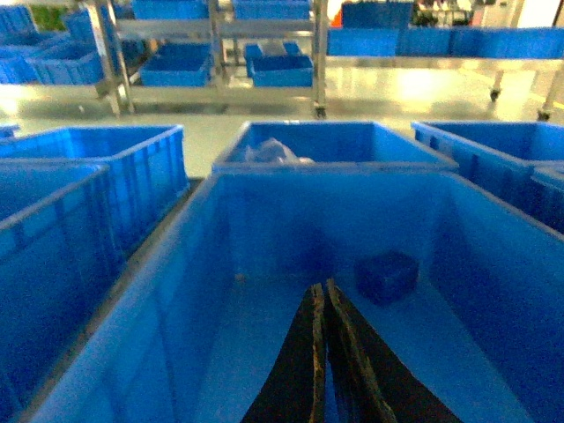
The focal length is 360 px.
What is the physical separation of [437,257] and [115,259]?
460 mm

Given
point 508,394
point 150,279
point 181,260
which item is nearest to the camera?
point 150,279

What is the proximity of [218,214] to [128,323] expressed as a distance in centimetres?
24.4

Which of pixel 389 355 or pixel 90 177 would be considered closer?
pixel 389 355

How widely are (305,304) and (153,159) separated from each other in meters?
0.70

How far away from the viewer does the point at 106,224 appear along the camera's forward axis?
1.656 feet

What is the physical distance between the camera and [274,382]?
0.07 m

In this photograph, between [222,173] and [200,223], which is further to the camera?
[222,173]

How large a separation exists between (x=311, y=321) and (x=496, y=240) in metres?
0.34

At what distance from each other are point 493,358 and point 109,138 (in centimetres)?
94.6

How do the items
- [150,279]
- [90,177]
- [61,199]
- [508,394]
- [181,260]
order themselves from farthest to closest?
[90,177] > [61,199] > [508,394] > [181,260] > [150,279]

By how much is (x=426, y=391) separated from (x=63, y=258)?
43.8cm

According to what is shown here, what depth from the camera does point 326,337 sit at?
0.284ft

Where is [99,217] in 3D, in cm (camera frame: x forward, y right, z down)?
(48.5, -26.1, -0.5)

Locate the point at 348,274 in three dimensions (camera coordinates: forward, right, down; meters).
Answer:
(0.515, 0.084, 0.078)

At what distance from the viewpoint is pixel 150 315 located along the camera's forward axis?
0.724 feet

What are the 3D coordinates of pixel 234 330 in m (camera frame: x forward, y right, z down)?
(0.417, -0.065, 0.129)

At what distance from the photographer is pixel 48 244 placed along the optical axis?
37.4 centimetres

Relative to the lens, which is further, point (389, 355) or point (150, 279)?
point (150, 279)

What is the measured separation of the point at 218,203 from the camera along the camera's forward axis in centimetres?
43.7

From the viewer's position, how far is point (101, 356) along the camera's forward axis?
0.17 meters

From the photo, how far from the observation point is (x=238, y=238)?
50.0 cm

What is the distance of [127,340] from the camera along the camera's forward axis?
0.19m
